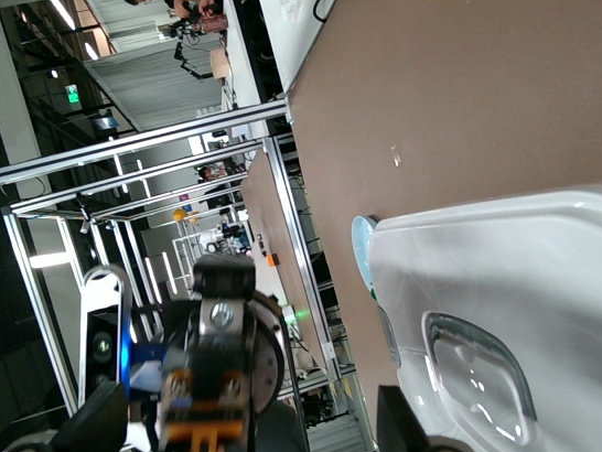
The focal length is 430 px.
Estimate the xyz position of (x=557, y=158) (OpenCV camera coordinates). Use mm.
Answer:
(221, -58, 377)

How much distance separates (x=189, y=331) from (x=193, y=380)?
32 mm

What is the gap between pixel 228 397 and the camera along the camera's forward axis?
208 millimetres

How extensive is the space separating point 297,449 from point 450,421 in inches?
5.09

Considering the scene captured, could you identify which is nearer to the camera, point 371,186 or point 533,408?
point 533,408

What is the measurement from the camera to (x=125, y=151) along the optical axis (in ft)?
4.156

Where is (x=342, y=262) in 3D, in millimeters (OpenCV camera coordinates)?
(114, 104, 1199)

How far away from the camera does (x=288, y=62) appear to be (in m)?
1.175

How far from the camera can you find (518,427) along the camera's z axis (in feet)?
0.823

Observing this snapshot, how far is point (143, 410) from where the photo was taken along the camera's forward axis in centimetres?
23.9

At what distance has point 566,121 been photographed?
0.359 meters

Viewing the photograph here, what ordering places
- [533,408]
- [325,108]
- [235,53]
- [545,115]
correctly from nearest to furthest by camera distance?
[533,408]
[545,115]
[325,108]
[235,53]

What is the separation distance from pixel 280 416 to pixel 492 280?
0.175 m

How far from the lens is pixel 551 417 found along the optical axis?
220 millimetres

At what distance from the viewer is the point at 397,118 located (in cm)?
64.9

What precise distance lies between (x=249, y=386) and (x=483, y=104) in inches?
15.02

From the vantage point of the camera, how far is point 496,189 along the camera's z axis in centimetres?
46.4

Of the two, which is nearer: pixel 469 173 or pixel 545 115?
pixel 545 115

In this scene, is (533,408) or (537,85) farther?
(537,85)

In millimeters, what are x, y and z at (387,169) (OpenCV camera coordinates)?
(146, -96, 735)

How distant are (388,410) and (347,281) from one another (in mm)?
1079

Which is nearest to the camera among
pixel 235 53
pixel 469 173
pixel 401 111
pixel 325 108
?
pixel 469 173

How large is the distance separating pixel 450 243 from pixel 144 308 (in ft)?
0.663
